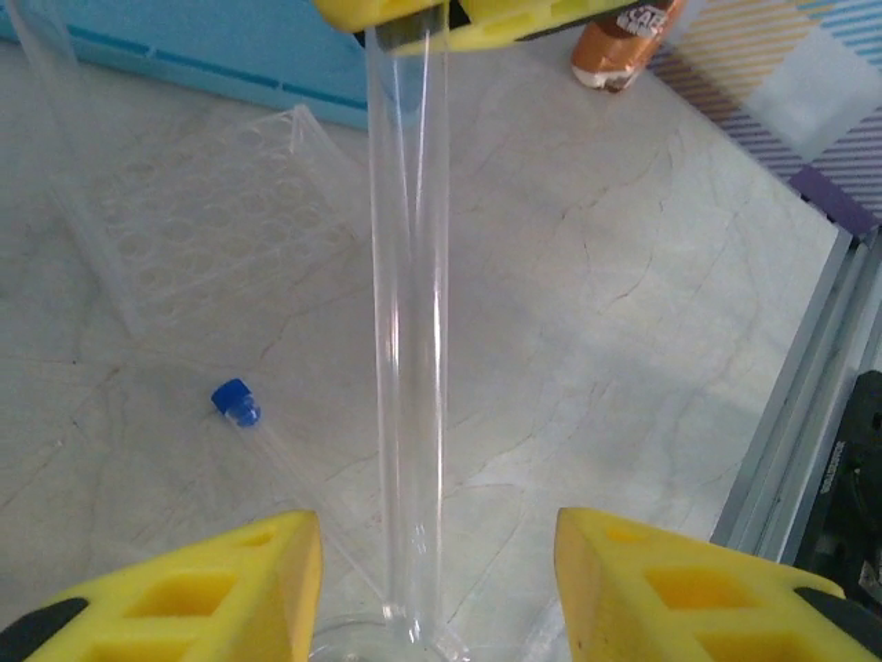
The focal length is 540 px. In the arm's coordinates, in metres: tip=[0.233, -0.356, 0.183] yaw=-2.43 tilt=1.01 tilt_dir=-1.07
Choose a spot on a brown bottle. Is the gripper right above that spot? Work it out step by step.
Brown bottle: pixel (616, 53)
Going straight down, the gripper lands at: (320, 599)
Error right in the picture ≈ 0.184 m
Error up in the picture ≈ 0.375 m
Picture right, in the arm's axes = (cos(yaw), sin(yaw)) = (cos(-2.43), sin(-2.43)) = (-0.757, -0.653)
Picture up, in the arm's axes = (-sin(yaw), cos(yaw)) = (0.653, -0.757)
Move = error right · picture right + error up · picture up = 0.184 · (-0.757, -0.653) + 0.375 · (0.653, -0.757) = (0.106, -0.404) m
Target = tip + move = (0.233, -0.356) + (0.106, -0.404) = (0.339, -0.760) m
Length of the move = √(0.106² + (-0.404)²) = 0.418 m
Lined up (within 0.02 m)? 0.418 ≥ 0.02, so no
